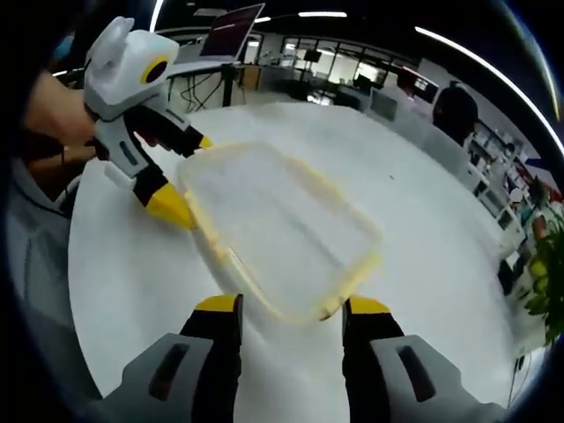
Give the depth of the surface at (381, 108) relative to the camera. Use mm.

1567 mm

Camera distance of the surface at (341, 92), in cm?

385.2 cm

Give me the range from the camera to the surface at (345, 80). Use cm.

428.4 cm

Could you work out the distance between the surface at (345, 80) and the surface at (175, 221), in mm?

5967 mm

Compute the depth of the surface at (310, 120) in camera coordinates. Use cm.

52.3 cm

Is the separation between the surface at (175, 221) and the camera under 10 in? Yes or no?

yes

